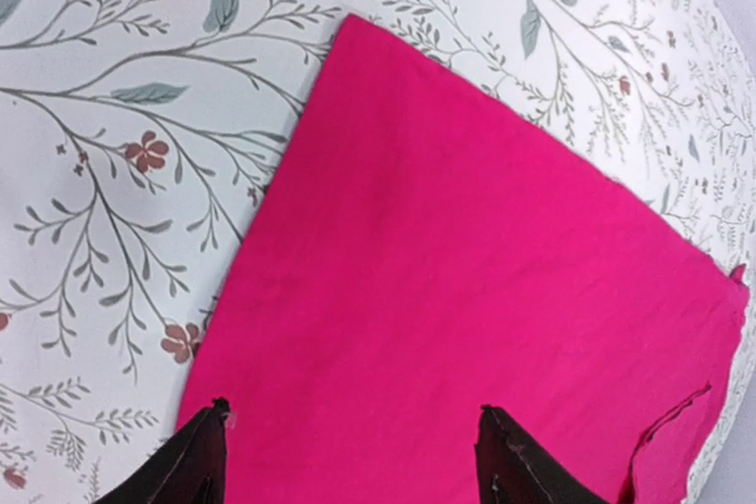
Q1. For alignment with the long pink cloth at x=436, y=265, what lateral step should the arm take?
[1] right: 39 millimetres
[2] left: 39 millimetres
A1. 1

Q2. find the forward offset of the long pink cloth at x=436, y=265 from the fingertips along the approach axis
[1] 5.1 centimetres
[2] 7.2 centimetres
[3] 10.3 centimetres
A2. 3

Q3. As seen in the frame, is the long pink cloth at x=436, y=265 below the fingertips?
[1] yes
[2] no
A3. 2

